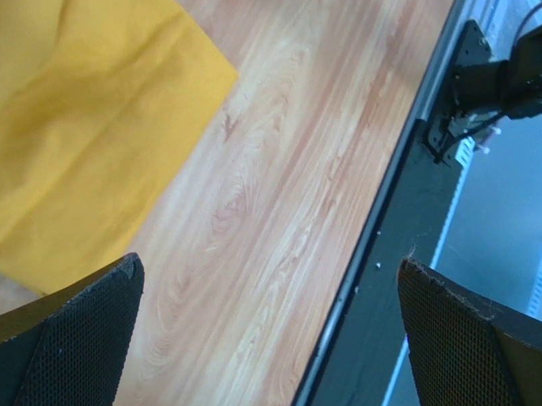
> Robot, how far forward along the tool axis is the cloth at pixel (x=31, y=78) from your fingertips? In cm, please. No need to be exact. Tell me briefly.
Around 15 centimeters to go.
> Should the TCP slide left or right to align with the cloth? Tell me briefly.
My answer: left.
